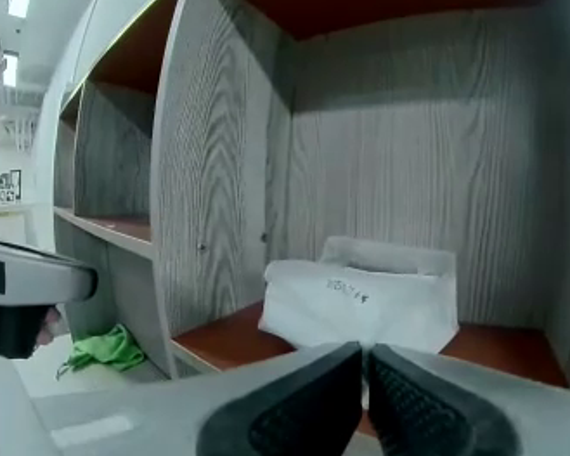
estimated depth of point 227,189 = 8.4 in
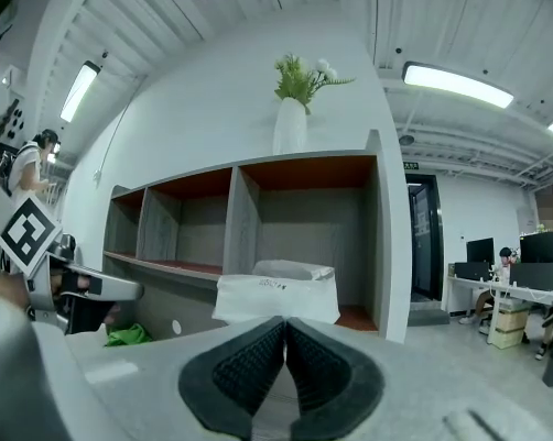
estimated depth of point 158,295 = 19.5 in
